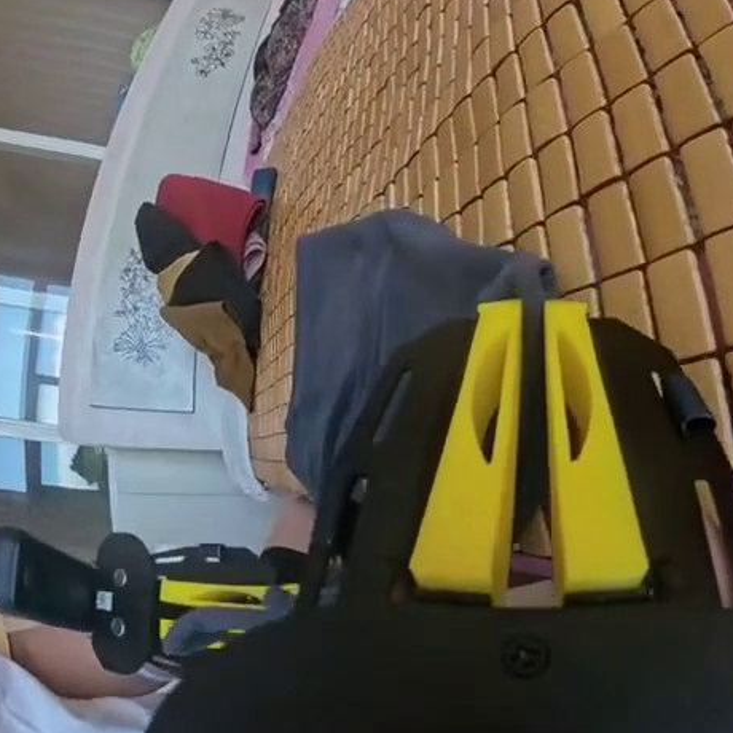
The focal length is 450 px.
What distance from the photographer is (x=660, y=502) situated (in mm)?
59

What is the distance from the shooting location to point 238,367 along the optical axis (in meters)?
0.875

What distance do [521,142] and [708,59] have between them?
0.336ft

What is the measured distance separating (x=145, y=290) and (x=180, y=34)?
3.276 ft

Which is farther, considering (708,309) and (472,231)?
(472,231)

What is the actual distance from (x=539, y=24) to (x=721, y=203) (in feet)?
0.512

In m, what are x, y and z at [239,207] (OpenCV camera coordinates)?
(-0.252, -0.284, 0.825)

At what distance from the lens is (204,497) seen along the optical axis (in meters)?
1.376

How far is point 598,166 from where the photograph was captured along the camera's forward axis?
0.148 meters

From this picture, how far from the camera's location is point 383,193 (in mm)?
361

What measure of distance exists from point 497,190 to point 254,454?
77.2 centimetres

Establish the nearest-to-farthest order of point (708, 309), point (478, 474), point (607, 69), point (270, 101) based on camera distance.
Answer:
point (478, 474)
point (708, 309)
point (607, 69)
point (270, 101)

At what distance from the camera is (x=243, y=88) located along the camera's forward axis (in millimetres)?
1440

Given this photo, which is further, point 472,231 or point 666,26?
point 472,231

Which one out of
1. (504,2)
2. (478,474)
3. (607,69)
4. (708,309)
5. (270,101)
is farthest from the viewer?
(270,101)

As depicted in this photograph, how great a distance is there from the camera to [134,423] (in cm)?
123.9

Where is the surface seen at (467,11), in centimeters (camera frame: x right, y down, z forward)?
(5.5, -25.8, 25.9)

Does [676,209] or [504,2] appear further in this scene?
[504,2]

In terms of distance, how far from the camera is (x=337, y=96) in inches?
21.87

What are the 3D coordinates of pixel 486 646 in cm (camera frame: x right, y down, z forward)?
(1.2, 3.5, 4.9)

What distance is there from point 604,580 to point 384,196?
13.59 inches

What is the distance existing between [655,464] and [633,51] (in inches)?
6.62

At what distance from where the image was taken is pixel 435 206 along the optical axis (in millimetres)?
272
